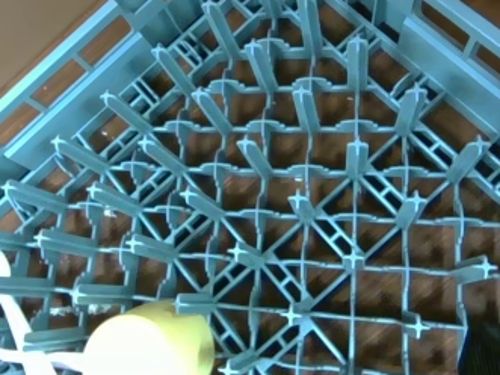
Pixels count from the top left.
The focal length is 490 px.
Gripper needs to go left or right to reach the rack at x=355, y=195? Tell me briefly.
Right!
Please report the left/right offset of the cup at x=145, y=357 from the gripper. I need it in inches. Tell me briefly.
Maybe 2.0 inches to the left.
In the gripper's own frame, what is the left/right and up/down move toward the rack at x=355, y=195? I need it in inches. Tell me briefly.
It's 3.7 inches to the right and 4.1 inches down.
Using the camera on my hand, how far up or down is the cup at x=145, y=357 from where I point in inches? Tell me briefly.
That's 6.2 inches down, gripper frame.
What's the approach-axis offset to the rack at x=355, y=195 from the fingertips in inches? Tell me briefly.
10.0 inches forward.
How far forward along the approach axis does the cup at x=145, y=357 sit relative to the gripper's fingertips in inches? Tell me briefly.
5.8 inches in the pointing direction.
